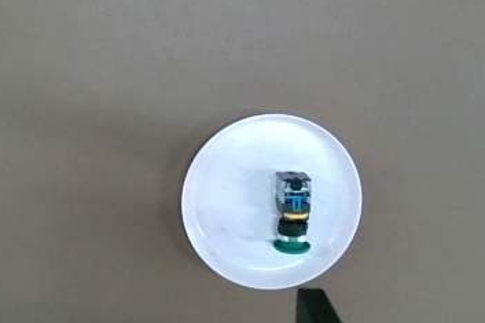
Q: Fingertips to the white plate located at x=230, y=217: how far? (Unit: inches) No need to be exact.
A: The distance separating the white plate located at x=230, y=217 from the fingertips is 16 inches.
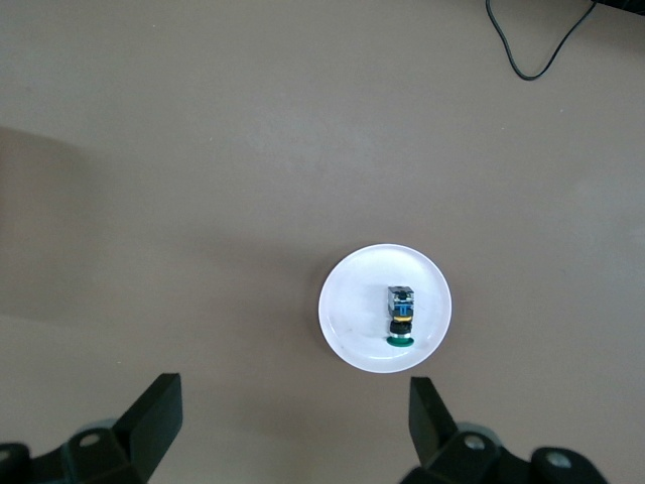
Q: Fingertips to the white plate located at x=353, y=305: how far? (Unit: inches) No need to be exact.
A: The distance separating the white plate located at x=353, y=305 from the fingertips is 16 inches.
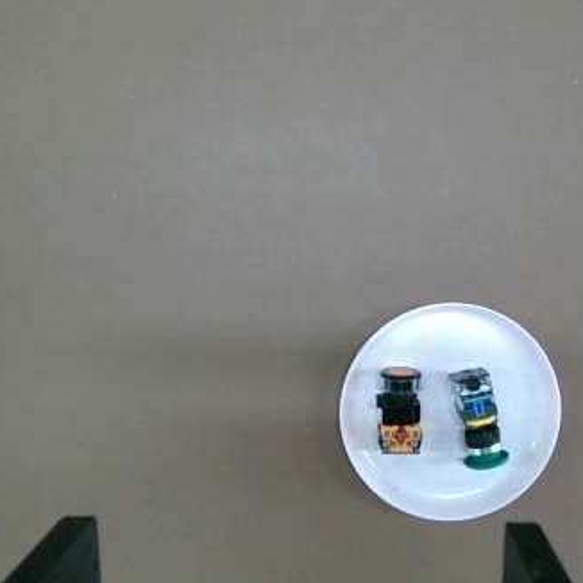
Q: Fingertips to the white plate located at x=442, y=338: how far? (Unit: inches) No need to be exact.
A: The distance separating the white plate located at x=442, y=338 from the fingertips is 17 inches.
